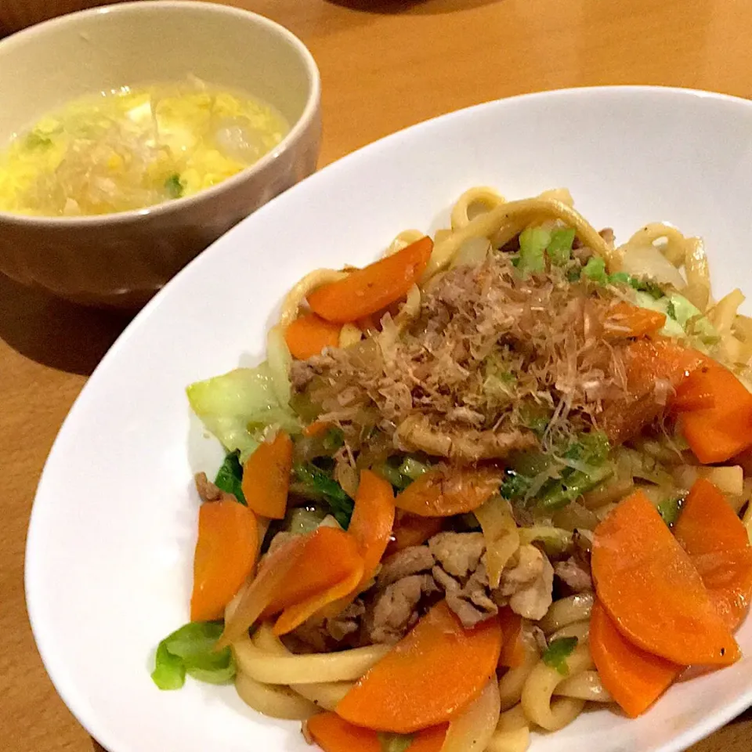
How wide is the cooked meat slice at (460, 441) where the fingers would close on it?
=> 1.5 cm
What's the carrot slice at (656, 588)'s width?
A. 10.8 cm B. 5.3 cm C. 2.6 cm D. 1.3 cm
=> C.
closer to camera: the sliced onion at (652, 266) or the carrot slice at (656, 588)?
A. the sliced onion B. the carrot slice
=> B.
